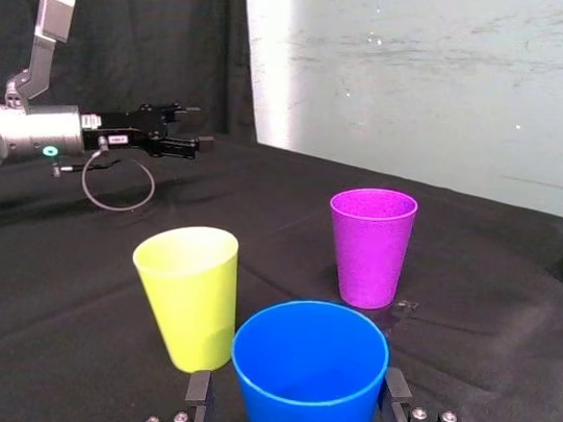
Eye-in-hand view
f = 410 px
Operator: In the real world, how wide is the yellow-green cup at column 190, row 295?
Robot: Side to side, the width of the yellow-green cup at column 190, row 295 is about 5.3 centimetres.
Operator: What is the maximum extent of the yellow-green cup at column 190, row 295?
Robot: The true length of the yellow-green cup at column 190, row 295, not its pixel size, is 9.5 centimetres.
Operator: Taking depth into account, what's the distance between the yellow-green cup at column 190, row 295 and the blue cup at column 310, row 380?
Robot: As the crow flies, the yellow-green cup at column 190, row 295 to the blue cup at column 310, row 380 is 8.0 centimetres.
Operator: Could you estimate how far the blue cup at column 310, row 380 is from the camera?
Robot: Looking through the camera, the blue cup at column 310, row 380 is about 21.5 centimetres away.
